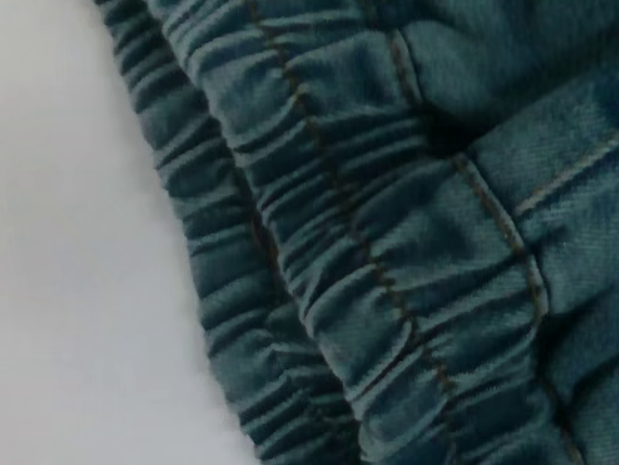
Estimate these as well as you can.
How much more remote from the camera is the spot at pixel (11,31) than the gathered waistband located at (352,283) (millimetres)? Digits only.
=> 29
What is the distance between the camera and the spot at pixel (588,199) (millimetres)? Digits only.
=> 177
For this image, determine the depth of the spot at pixel (348,28). Answer in millimetres. Digits only.
=> 188
In this picture, how far from the camera is the spot at pixel (92,164) (millimetres)? Digits only.
=> 206
In this picture, how far from the camera is the spot at pixel (46,388) (millimetres)? Digits only.
=> 205
Camera-to-spot at pixel (207,299) range (millimetres)? Digits only.
=> 199
Please tell me the depth of the spot at pixel (441,392) as seen from the camera. Answer in millimetres. Digits only.
=> 182
